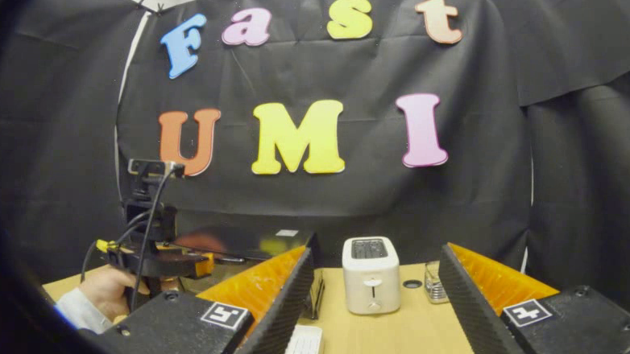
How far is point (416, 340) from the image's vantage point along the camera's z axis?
378mm

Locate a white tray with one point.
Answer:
(304, 352)

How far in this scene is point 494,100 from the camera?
2.526 feet

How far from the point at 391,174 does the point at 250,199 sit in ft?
1.703

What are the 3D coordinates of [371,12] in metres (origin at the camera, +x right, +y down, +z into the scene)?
(0.207, -0.784, 0.868)

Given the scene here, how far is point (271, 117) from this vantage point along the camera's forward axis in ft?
3.088

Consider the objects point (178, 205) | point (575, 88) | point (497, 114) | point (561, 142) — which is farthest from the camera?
point (178, 205)

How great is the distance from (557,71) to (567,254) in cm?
70.3

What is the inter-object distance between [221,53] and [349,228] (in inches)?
38.40

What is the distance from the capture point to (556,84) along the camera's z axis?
20.09 inches

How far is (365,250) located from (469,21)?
43.07 inches

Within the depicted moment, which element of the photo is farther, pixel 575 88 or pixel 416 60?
pixel 416 60

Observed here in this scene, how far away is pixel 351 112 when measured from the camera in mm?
894

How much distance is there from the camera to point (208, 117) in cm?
97.3

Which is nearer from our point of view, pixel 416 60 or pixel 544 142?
pixel 544 142

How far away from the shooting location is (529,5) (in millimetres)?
503

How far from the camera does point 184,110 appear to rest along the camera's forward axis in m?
0.971

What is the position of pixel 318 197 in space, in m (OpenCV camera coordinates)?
(0.011, 0.082, 0.907)
